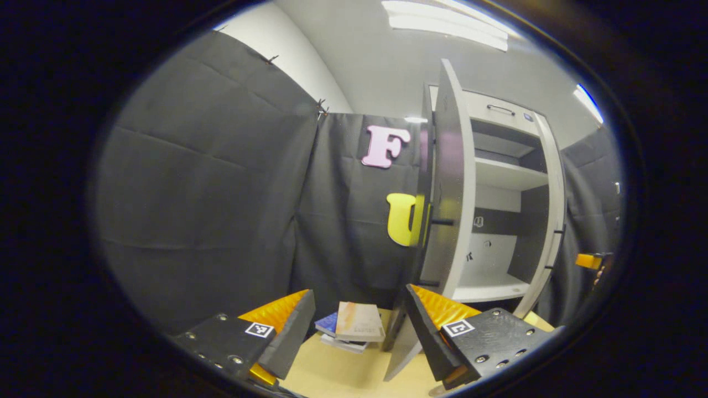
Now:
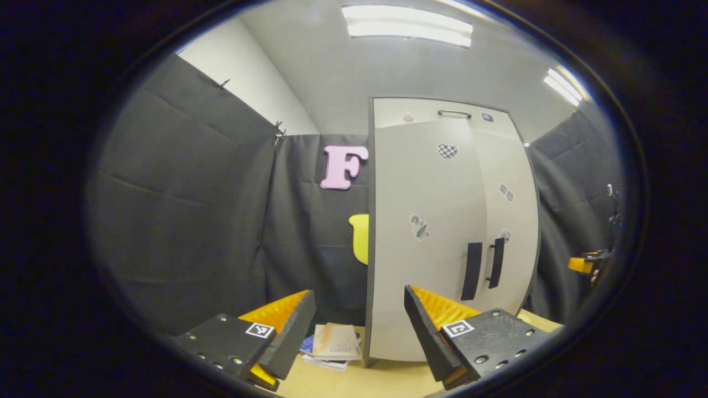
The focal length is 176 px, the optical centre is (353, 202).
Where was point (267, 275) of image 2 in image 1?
[298, 246]
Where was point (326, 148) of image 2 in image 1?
[369, 127]
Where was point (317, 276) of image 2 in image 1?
[348, 250]
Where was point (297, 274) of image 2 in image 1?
[329, 247]
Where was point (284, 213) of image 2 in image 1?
[323, 185]
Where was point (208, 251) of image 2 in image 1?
[241, 216]
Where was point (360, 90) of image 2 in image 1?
[400, 78]
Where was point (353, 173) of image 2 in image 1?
[394, 154]
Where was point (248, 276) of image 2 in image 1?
[278, 245]
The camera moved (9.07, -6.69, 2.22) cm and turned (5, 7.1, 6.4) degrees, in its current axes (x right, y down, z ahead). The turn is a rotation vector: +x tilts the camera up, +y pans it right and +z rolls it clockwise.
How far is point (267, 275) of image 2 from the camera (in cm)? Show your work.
Same point in image 1: (298, 246)
Lens distortion: too large to triangulate
Estimated depth ≈ 80.8 cm
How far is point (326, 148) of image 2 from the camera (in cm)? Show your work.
Same point in image 1: (369, 127)
Lens distortion: too large to triangulate
Estimated depth ≈ 109.0 cm
